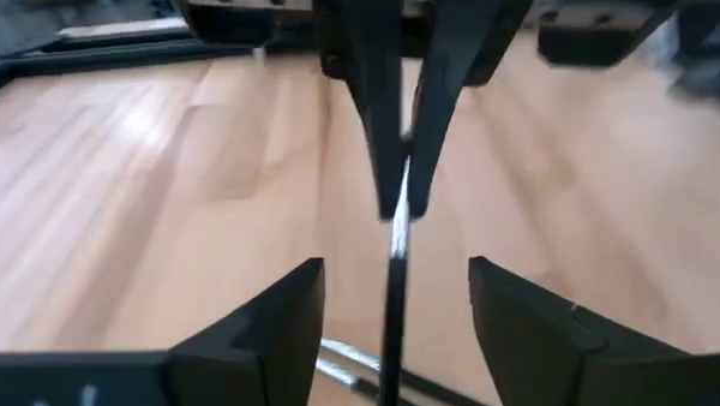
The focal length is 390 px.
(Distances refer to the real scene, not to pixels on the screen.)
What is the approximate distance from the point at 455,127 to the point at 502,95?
0.234 feet

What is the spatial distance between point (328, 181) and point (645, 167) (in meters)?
0.226

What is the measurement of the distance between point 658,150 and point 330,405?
0.954ft

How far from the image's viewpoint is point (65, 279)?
0.238 m

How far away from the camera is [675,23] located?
0.396 m

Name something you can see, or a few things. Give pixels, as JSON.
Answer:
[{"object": "thin dark makeup brush", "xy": [393, 315]}]

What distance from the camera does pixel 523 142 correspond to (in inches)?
11.96

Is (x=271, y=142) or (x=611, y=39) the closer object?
(x=611, y=39)

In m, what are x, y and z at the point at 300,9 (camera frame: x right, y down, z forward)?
(-0.021, -0.069, 0.139)

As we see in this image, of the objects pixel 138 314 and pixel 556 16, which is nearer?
pixel 556 16

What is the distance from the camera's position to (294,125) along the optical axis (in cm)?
34.9

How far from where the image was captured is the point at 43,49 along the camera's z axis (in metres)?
0.502

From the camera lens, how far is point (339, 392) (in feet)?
0.575

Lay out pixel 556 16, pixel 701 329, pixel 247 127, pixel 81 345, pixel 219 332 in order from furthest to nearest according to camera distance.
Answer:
pixel 247 127 > pixel 81 345 > pixel 701 329 > pixel 556 16 > pixel 219 332

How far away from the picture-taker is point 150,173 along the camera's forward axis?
313mm

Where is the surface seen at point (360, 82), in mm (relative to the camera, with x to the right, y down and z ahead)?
(0, -36, 117)

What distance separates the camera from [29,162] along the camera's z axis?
339 mm

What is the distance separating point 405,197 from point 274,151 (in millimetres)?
226
